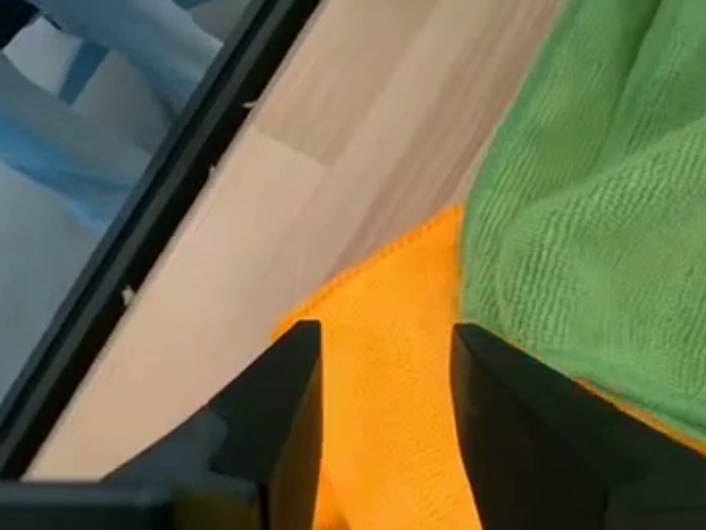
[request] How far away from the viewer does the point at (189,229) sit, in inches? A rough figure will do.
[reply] Approximately 10 inches.
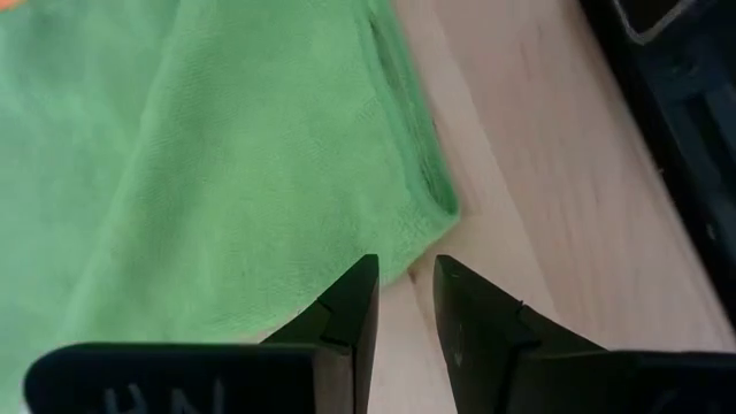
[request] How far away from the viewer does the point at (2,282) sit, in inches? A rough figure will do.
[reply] Approximately 8 inches.
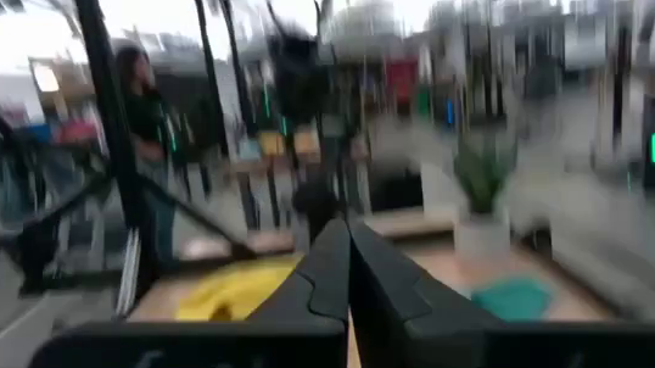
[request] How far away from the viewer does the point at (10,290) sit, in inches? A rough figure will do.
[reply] Approximately 109 inches.
